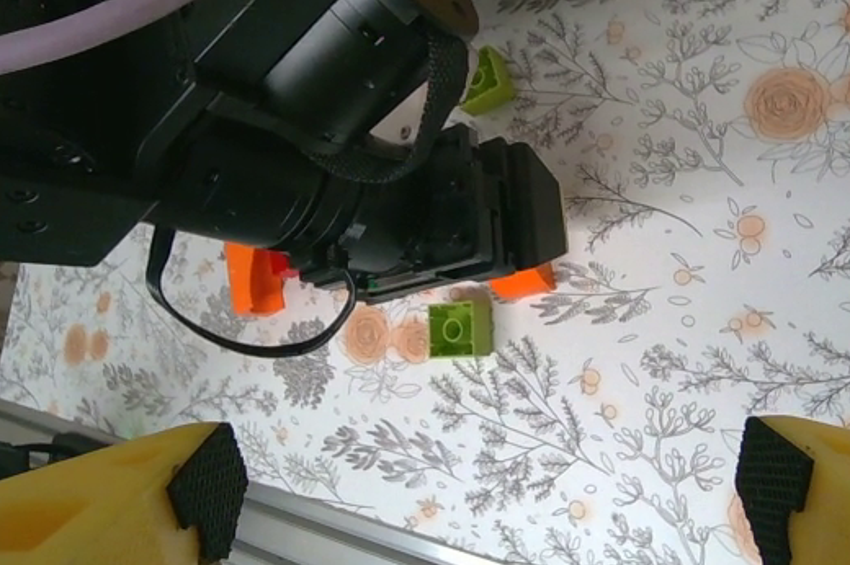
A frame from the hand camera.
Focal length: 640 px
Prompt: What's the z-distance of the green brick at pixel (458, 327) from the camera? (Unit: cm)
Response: That's 37.9 centimeters.

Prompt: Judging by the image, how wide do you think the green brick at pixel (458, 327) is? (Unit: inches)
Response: My estimate is 1.4 inches.

